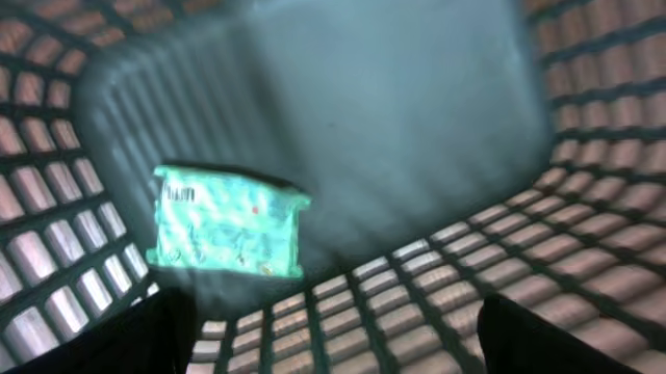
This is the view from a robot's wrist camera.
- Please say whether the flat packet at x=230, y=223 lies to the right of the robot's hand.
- No
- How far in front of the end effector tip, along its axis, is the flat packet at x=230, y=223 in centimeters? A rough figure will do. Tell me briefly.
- It's 15 cm.
